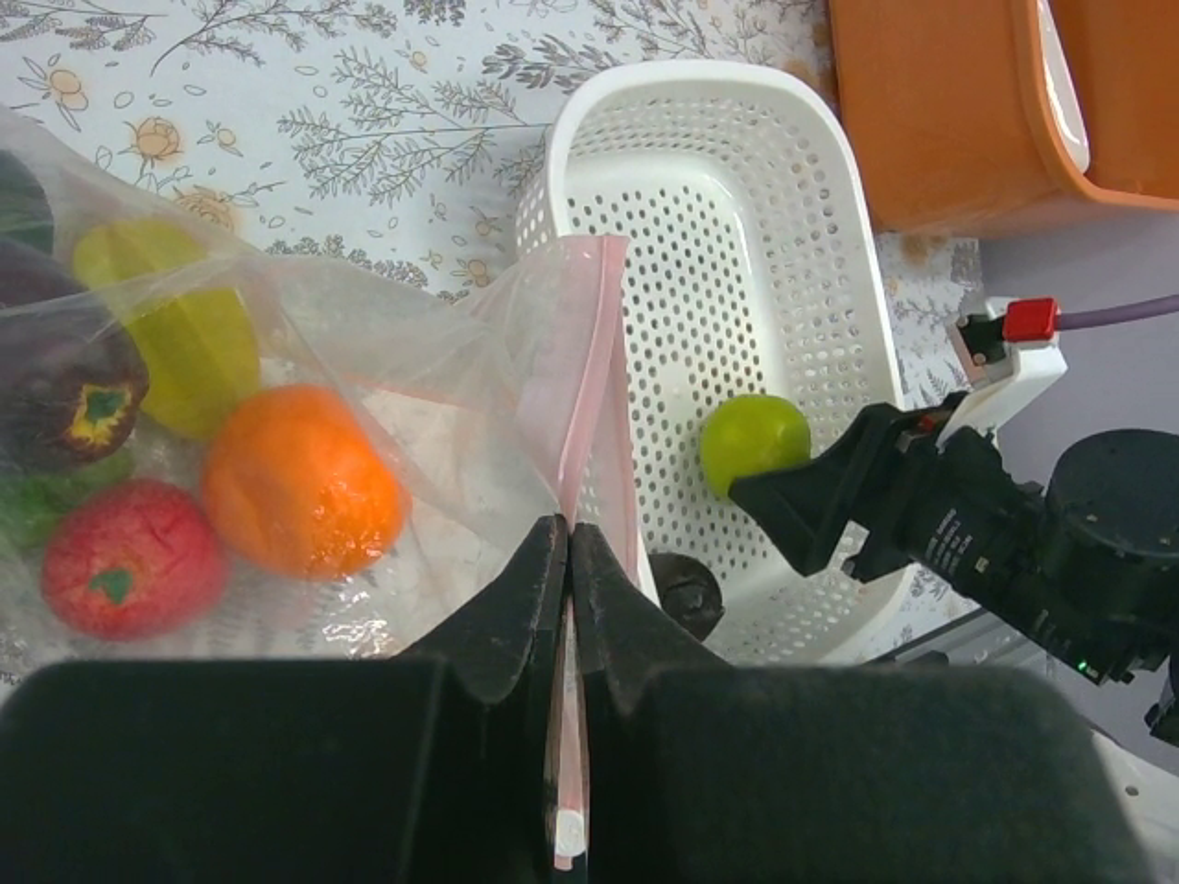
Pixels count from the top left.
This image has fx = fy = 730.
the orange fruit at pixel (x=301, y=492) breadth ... 0.07 m
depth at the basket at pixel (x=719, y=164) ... 0.49 m
